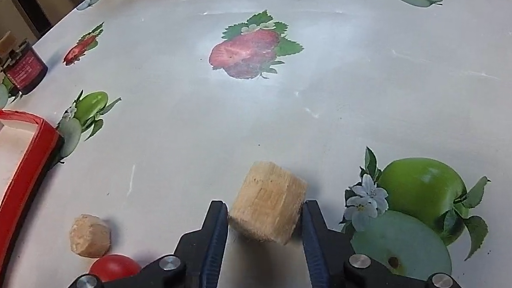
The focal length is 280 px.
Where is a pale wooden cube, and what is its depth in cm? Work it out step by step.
Pixel: (266, 209)
Endpoints: (240, 189), (298, 217)
Span in the image = √((298 - 240)² + (217 - 189)²) = 64 px
Actual span ≈ 2.8 cm
Distance from the camera = focal length · actual span / span in the image = 280 · 2.8 / 64 = 12.2 cm
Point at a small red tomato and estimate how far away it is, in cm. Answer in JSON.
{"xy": [112, 267], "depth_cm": 10.8}
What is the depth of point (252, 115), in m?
0.176
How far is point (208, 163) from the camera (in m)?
0.162
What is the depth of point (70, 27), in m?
0.390
